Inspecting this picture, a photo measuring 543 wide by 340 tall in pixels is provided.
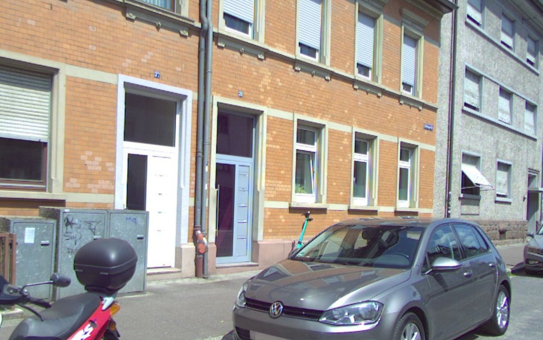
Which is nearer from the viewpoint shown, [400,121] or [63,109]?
[63,109]

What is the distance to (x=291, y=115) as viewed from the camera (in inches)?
447

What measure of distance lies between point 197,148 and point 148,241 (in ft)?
8.14

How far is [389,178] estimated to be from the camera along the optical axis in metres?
14.6

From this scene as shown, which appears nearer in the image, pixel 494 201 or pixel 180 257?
pixel 180 257

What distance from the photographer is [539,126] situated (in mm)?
25430

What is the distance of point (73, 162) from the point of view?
289 inches

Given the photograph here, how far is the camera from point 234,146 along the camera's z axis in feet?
36.7

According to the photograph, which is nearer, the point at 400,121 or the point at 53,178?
the point at 53,178

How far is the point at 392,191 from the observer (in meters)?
14.8

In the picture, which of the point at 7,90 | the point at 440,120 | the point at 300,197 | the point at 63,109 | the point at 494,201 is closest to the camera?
the point at 7,90

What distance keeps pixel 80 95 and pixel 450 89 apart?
13.5 m

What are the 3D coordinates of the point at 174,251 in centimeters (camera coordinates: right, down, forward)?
(-185, 148, 890)

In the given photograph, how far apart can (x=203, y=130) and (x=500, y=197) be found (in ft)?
51.9

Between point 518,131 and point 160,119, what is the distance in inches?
725

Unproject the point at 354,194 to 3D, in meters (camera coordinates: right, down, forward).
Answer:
(2.10, 0.65, 13.13)

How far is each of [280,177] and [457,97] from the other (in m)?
9.47

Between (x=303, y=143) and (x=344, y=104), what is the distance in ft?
5.57

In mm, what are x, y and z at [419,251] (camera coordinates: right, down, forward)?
(1441, 786, 5045)

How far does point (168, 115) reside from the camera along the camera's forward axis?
9521mm

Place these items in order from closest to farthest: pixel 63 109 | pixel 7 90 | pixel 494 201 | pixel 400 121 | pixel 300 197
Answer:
pixel 7 90 → pixel 63 109 → pixel 300 197 → pixel 400 121 → pixel 494 201

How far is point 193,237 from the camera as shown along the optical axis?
357 inches

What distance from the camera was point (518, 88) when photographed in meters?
22.9
